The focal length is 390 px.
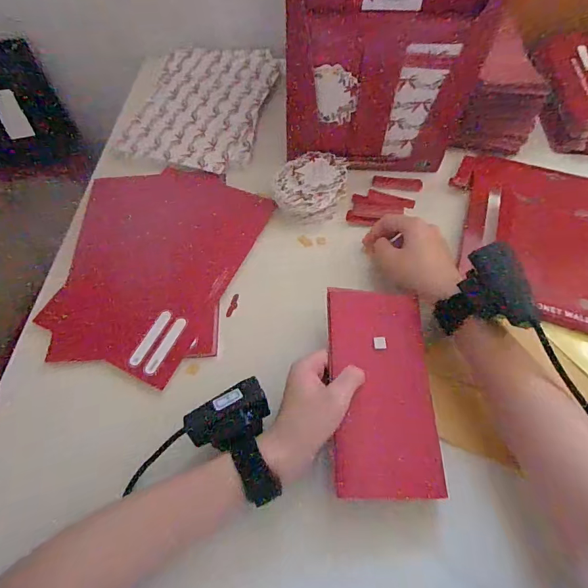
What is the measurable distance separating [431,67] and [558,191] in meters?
0.234

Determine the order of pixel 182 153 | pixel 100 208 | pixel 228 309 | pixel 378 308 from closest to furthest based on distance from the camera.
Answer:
pixel 378 308 < pixel 228 309 < pixel 100 208 < pixel 182 153

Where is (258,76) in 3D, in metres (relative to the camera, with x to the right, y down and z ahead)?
(-0.057, -0.346, 0.609)

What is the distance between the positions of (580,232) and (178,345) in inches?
18.07

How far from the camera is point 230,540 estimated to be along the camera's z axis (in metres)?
0.331

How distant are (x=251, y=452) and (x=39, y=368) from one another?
0.828 feet

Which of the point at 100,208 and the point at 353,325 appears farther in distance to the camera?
the point at 100,208

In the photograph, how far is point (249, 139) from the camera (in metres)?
0.543

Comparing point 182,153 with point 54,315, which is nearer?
point 54,315

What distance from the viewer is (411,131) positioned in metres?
0.469

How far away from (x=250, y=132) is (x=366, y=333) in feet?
1.139

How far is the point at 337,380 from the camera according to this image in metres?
0.349

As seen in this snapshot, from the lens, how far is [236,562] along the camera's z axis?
0.323 metres

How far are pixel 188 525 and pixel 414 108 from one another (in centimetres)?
47.4

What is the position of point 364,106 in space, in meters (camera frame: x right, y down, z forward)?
(0.079, -0.213, 0.442)

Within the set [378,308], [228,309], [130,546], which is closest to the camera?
[130,546]

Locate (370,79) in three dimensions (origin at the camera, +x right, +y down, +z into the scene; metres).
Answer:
(0.081, -0.230, 0.416)

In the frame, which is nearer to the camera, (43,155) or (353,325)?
(353,325)

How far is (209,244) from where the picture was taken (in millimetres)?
462

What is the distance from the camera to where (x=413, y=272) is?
0.392 meters

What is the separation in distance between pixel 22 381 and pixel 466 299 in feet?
1.434

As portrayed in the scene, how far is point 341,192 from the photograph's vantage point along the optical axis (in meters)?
0.473

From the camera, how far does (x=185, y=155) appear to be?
52.1cm
